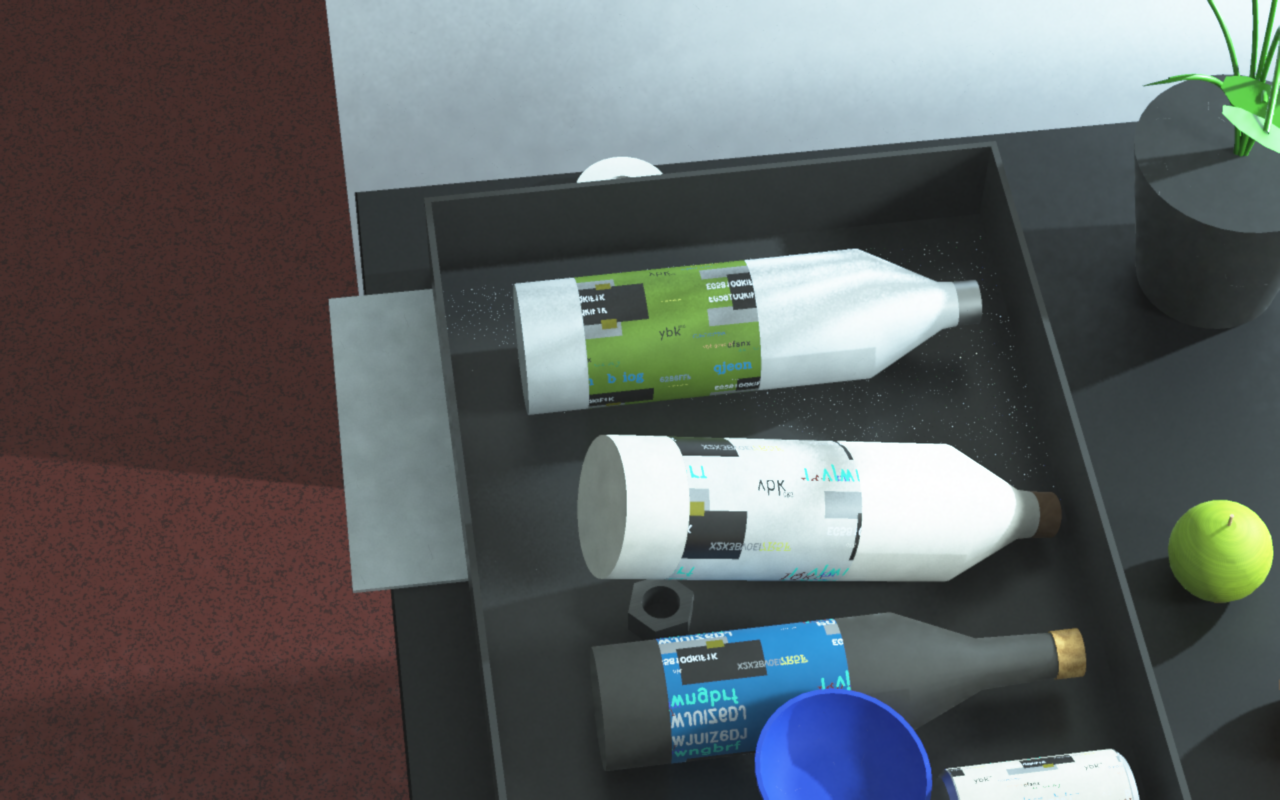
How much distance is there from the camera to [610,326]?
1.769 m

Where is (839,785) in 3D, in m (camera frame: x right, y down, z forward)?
(0.119, 0.230, 1.614)

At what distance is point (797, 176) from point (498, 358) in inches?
9.59

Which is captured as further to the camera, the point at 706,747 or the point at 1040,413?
the point at 1040,413

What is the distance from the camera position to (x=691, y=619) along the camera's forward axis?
1733mm

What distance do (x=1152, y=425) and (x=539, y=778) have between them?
0.493 metres

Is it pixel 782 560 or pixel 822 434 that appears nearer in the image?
pixel 782 560

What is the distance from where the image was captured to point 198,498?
272.5 centimetres

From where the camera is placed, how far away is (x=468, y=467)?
5.912 feet

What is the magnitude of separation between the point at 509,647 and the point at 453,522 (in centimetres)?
10.3

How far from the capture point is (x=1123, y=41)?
234.0 cm

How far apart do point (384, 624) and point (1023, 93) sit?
0.807 m

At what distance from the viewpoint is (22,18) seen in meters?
3.125

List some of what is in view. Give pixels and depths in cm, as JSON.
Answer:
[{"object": "nut", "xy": [656, 595], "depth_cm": 173.2}]

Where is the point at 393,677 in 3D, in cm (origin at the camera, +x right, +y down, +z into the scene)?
(-23.7, 26.7, 260.2)

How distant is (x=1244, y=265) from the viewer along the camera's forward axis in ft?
5.925

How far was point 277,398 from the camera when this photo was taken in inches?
110.27

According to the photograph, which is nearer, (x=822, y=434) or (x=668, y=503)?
(x=668, y=503)
